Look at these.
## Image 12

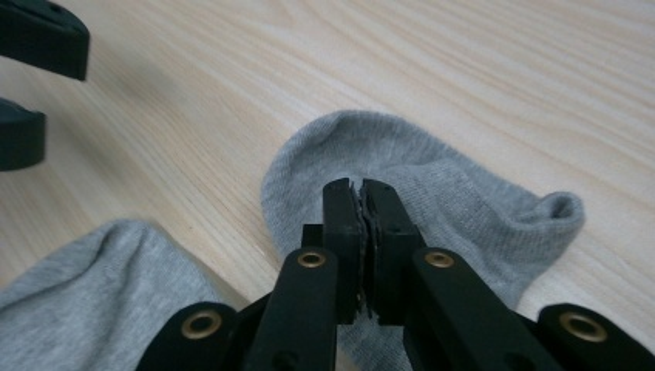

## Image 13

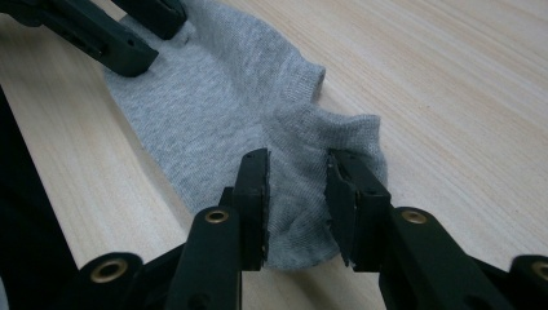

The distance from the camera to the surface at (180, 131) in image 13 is 11.6 centimeters.
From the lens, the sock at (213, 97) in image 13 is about 12.7 centimeters away.
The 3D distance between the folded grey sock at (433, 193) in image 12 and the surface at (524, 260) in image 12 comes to 3.4 centimeters.
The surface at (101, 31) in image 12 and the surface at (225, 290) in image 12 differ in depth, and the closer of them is the surface at (225, 290) in image 12.
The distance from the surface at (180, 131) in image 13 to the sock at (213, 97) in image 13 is 2.3 centimeters.
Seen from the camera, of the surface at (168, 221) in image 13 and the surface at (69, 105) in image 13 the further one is the surface at (69, 105) in image 13.
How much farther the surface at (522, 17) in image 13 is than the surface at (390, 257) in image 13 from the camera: 8.8 centimeters.
